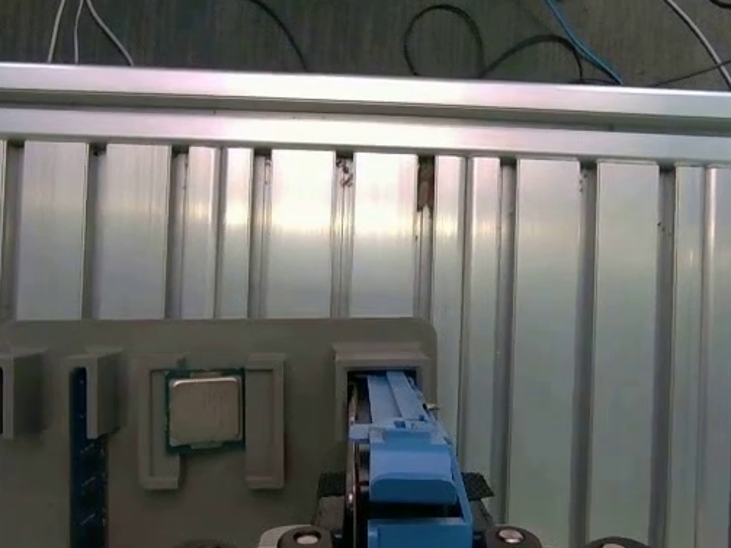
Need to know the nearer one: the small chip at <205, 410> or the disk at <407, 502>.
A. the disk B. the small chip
A. the disk
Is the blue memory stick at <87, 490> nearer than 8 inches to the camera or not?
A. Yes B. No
B. No
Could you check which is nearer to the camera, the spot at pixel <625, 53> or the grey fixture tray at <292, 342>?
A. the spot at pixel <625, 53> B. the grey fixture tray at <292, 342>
B. the grey fixture tray at <292, 342>
